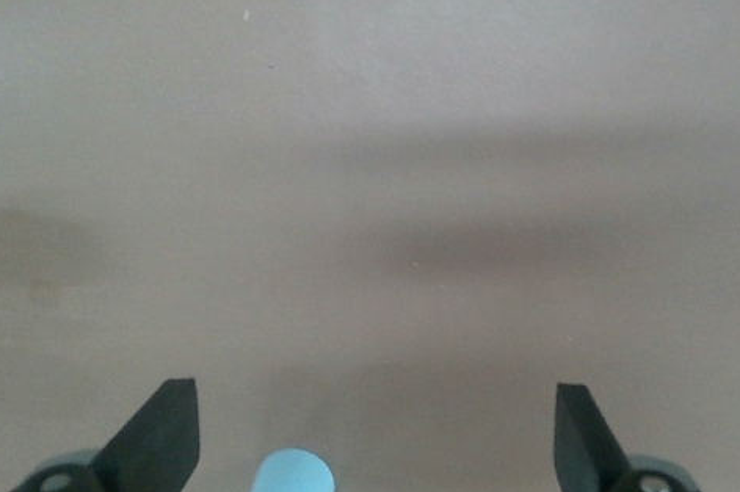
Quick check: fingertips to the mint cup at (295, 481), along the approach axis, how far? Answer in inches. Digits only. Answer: 13.8
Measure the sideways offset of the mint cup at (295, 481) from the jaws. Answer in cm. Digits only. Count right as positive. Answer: -10.0
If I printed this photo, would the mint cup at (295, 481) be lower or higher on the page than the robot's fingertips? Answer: lower
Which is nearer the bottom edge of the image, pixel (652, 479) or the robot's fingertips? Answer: pixel (652, 479)
